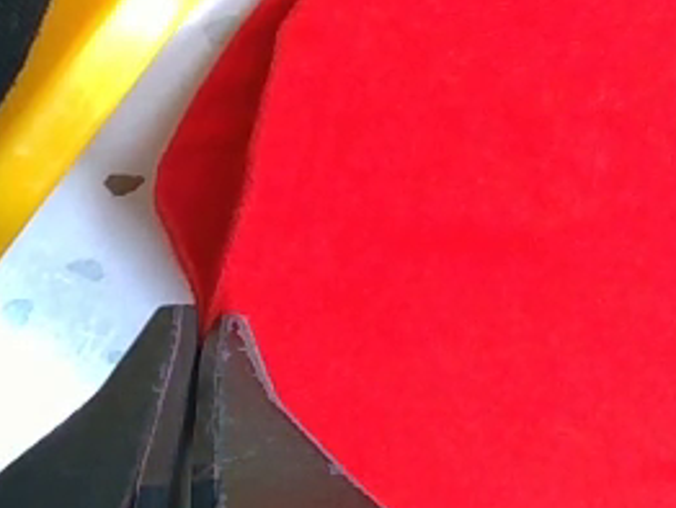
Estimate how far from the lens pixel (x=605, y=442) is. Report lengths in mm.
Roughly 286 mm.

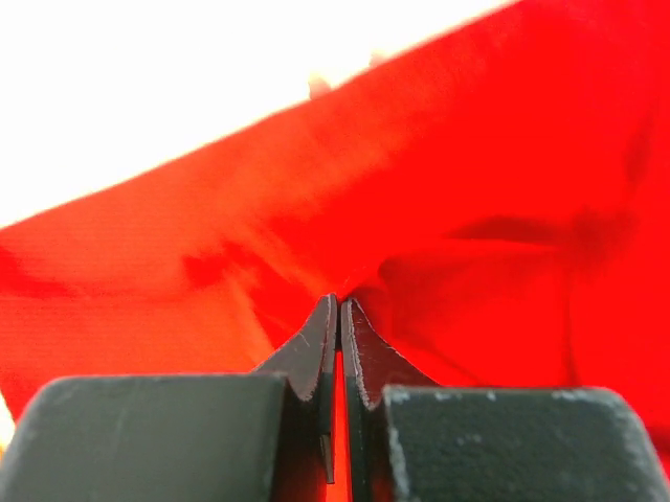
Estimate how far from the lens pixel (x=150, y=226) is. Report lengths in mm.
Roughly 268 mm.

